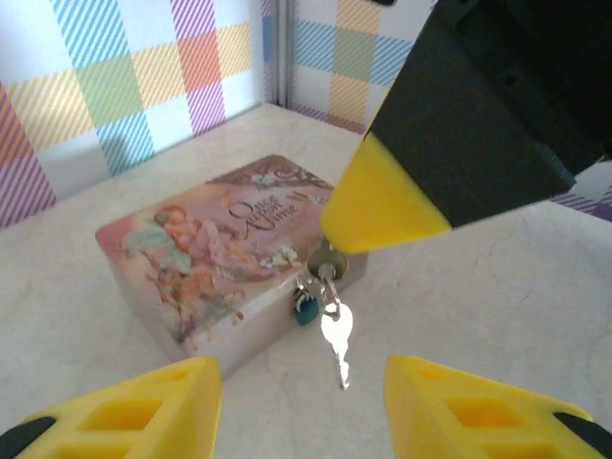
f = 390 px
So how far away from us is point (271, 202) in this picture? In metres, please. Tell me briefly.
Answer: Point (271, 202) lies at roughly 0.427 m from the camera.
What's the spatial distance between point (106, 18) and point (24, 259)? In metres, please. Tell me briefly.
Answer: From point (106, 18) to point (24, 259) it is 0.336 m.
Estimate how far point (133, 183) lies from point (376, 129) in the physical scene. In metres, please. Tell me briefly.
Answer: The real-world distance between point (376, 129) and point (133, 183) is approximately 0.566 m.
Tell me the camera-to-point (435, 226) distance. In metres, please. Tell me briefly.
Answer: Point (435, 226) has a depth from the camera of 0.104 m.
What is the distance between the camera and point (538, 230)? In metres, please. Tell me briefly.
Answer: From where the picture was taken, point (538, 230) is about 0.544 m away.
